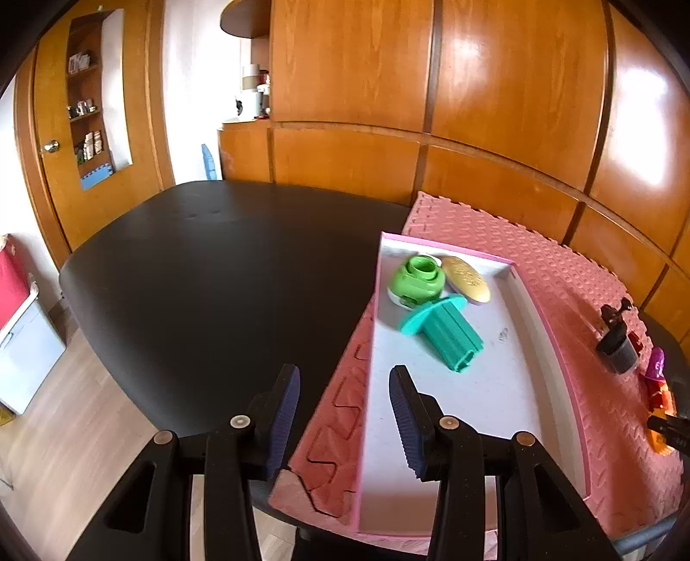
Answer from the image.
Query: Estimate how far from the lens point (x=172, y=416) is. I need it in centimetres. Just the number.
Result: 19.6
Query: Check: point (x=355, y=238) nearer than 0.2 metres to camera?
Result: no
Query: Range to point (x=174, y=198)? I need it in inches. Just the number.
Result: 23.6
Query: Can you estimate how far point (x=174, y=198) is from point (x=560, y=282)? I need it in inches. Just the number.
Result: 36.4
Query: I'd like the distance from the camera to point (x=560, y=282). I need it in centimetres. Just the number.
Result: 34.1
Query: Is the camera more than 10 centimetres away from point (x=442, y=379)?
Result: yes
